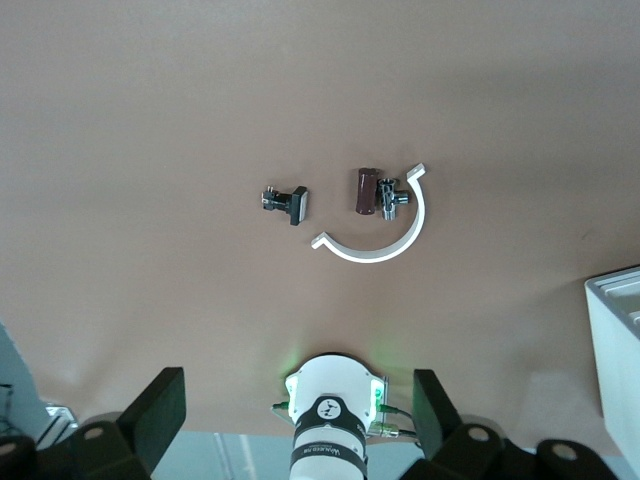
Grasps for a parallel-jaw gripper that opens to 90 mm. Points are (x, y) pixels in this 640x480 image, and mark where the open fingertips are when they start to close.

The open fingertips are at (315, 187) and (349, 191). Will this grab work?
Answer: No

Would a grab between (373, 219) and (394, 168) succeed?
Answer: No

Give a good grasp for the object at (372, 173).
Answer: [[350, 186], [383, 187]]

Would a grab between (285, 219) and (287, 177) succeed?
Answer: Yes

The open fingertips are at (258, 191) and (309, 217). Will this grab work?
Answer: Yes

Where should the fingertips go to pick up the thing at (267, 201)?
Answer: [[282, 224], [304, 176]]

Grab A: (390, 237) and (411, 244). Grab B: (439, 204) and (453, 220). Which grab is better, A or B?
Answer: A

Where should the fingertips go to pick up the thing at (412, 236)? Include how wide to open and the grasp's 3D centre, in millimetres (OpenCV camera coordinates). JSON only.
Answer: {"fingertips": [[397, 224], [414, 249]], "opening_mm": 52, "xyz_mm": [124, -11, 583]}

